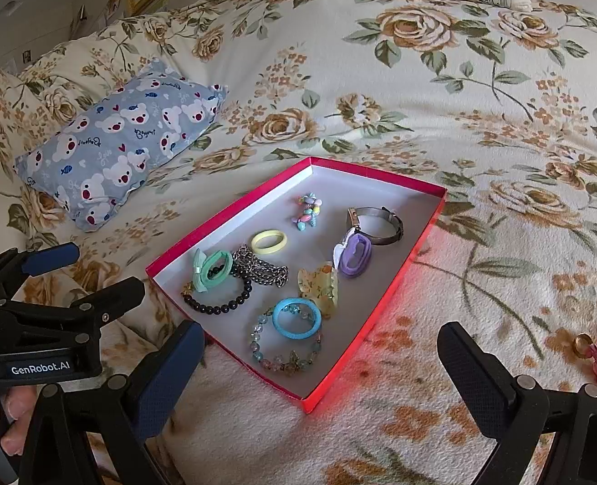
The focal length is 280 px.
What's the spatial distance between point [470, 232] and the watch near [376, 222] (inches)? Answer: Somewhere around 4.2 inches.
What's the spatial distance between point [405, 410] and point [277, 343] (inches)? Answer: Somewhere around 4.1 inches.
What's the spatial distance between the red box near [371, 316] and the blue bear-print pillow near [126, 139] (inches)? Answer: Somewhere around 24.7 inches.
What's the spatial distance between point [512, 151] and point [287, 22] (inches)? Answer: Somewhere around 22.6 inches.
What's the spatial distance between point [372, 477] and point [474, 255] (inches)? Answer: Somewhere around 8.6 inches.
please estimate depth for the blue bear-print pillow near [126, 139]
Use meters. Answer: That's 0.521 meters.
